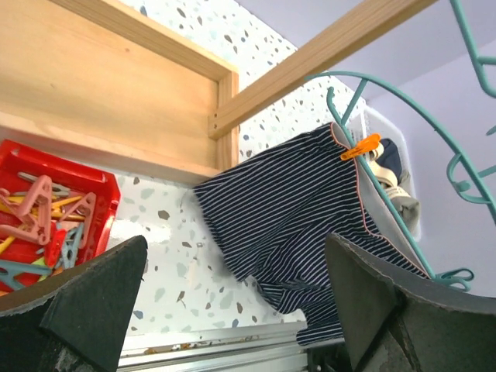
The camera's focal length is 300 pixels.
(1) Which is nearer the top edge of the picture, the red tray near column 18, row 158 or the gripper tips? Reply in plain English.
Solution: The red tray near column 18, row 158 is closer to the top edge than the gripper tips.
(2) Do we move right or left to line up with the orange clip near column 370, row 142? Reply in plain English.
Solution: Relative to my fingers, the orange clip near column 370, row 142 is on my right.
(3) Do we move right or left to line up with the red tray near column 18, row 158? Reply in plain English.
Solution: Relative to my fingers, the red tray near column 18, row 158 is on my left.
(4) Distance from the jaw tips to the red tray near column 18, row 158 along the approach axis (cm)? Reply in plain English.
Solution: Along where the gripper points, the separation between its tips and the red tray near column 18, row 158 is 15.8 cm.
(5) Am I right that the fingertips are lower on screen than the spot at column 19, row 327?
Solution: No.
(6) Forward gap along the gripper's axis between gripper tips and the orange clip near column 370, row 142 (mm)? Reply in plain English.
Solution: The forward distance from the fingertips along the approach axis to the orange clip near column 370, row 142 is 208 mm.
